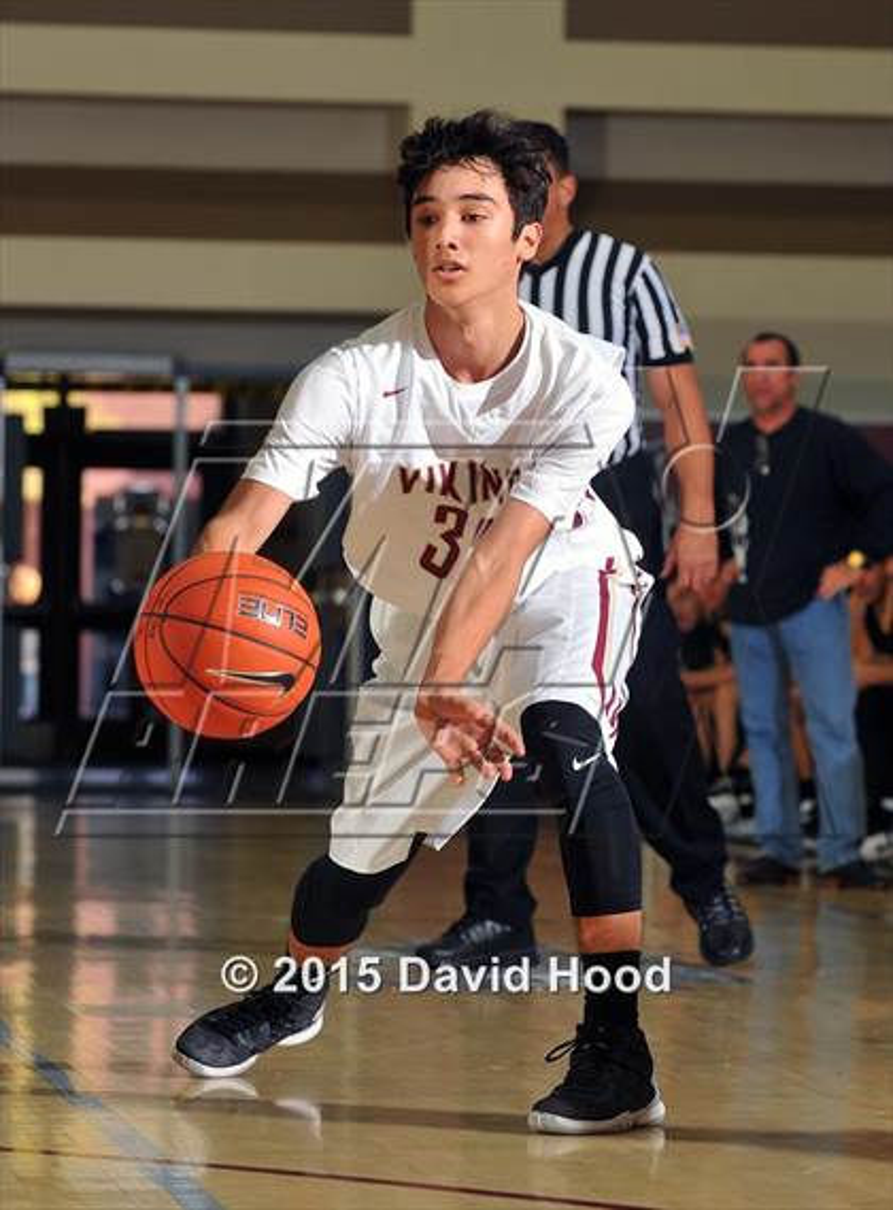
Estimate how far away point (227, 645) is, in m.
6.544
